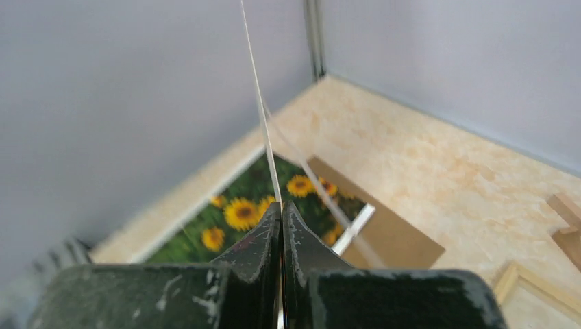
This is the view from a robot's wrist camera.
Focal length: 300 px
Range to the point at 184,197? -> 24.7 inches
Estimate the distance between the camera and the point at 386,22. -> 24.7 inches
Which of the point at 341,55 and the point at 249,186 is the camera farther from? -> The point at 341,55
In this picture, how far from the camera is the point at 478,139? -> 23.5 inches
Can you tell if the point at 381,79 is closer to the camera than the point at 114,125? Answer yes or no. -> No
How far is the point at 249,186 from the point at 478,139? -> 18.8 inches
